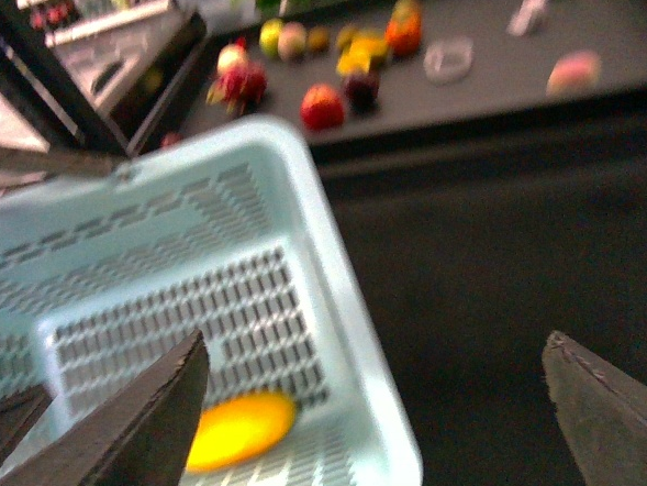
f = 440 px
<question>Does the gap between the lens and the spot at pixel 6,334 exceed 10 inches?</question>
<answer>Yep.</answer>
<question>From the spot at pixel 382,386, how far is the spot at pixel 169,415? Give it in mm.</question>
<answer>Approximately 209 millimeters.</answer>
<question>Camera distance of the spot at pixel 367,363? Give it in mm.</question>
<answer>Approximately 276 millimeters.</answer>
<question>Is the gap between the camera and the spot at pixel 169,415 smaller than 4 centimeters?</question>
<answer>Nope.</answer>
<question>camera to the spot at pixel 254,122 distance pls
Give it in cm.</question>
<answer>Approximately 32.4 centimeters.</answer>
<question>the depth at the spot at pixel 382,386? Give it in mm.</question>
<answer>Approximately 272 millimeters.</answer>
